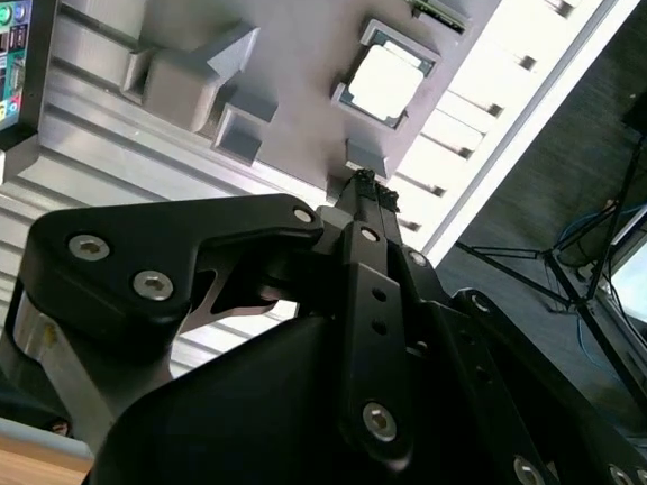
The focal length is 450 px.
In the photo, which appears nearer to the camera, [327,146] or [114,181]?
[327,146]

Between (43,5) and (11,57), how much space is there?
42 millimetres

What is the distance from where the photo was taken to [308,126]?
0.349 meters

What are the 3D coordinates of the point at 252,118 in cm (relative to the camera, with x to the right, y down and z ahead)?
(-4.9, -8.6, 30.8)

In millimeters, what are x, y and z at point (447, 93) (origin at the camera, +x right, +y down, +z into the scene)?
(95, -114, 336)

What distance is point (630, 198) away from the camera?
4.158ft

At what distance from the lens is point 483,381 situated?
0.082 metres

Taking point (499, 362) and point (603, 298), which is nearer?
point (499, 362)

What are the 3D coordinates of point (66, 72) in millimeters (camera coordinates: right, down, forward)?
(-198, -132, 342)

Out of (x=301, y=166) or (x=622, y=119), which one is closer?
(x=301, y=166)

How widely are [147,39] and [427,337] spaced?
0.319 metres

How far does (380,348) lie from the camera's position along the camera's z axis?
0.258 feet

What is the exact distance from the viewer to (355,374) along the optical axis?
0.070 meters

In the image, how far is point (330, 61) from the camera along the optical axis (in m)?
0.322

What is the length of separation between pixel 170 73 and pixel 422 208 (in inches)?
9.98

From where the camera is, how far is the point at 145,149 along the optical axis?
37.4 cm

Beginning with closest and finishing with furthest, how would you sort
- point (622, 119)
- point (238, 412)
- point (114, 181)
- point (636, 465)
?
point (238, 412)
point (636, 465)
point (114, 181)
point (622, 119)

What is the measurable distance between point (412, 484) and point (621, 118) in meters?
1.397

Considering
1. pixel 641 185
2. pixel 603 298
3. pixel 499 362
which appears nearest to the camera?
pixel 499 362

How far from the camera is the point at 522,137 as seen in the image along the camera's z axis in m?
0.353

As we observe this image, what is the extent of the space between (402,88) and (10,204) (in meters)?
0.364

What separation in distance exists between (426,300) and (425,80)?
0.847ft

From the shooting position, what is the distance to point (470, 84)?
33.2cm
